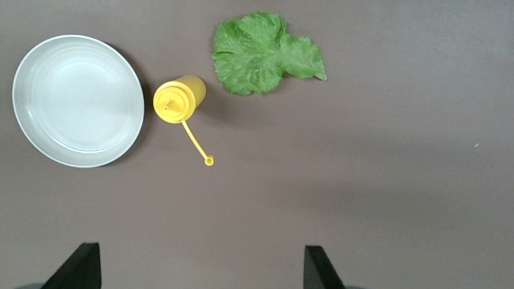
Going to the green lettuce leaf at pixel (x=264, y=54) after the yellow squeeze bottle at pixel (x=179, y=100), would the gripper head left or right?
right
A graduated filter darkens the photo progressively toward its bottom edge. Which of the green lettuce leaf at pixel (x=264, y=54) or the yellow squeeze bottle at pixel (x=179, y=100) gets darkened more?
the yellow squeeze bottle
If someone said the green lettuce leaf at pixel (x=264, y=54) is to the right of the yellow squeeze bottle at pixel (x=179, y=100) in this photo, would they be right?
yes
